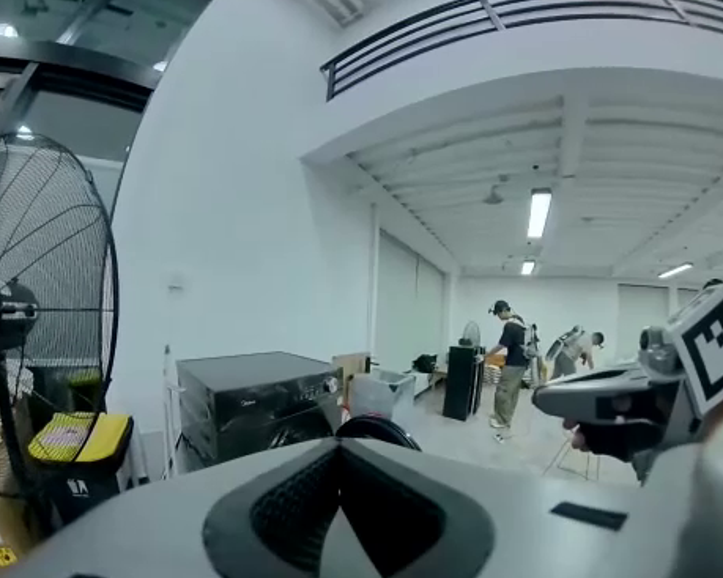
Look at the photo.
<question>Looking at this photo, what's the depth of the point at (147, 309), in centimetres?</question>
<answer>93.1 centimetres or so.</answer>
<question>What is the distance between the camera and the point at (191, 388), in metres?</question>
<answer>I'd estimate 0.683 metres.</answer>
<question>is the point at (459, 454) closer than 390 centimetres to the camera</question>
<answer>Yep.</answer>
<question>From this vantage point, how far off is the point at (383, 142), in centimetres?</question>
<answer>208.4 centimetres or so.</answer>
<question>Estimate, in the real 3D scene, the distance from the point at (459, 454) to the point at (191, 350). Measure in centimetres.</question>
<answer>roughly 269.4 centimetres</answer>
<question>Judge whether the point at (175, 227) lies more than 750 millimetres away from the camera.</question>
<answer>Yep.</answer>
